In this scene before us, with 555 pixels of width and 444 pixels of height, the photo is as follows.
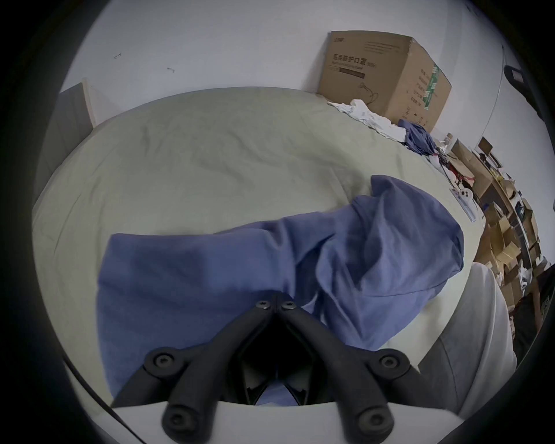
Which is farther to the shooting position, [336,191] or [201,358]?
[336,191]

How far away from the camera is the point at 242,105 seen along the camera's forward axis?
0.415 m

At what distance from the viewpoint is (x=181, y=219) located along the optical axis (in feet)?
0.503

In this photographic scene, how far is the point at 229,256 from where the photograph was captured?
116 mm

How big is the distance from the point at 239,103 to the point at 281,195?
0.459 m

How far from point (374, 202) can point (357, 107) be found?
65.3 centimetres

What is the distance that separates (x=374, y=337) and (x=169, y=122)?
1.798 feet

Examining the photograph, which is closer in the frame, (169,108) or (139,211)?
(139,211)

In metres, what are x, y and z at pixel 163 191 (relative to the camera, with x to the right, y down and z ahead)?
(-0.144, -0.039, 0.173)

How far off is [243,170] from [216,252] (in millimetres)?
134

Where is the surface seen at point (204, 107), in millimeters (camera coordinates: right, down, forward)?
(-232, -364, 399)

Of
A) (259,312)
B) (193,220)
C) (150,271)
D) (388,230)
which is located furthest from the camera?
(193,220)

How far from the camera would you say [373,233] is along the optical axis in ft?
0.440

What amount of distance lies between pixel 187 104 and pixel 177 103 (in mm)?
89

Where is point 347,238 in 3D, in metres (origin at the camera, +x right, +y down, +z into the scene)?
(0.066, 0.015, 0.146)

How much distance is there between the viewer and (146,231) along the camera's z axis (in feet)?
0.451

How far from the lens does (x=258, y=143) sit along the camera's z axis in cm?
26.3

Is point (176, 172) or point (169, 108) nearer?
point (176, 172)

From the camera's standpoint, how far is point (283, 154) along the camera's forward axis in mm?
248

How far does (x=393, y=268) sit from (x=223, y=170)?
0.226 meters

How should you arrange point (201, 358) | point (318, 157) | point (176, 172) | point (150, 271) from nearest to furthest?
point (201, 358) → point (150, 271) → point (176, 172) → point (318, 157)

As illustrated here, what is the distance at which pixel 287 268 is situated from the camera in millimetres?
122

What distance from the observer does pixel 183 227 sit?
0.488 feet
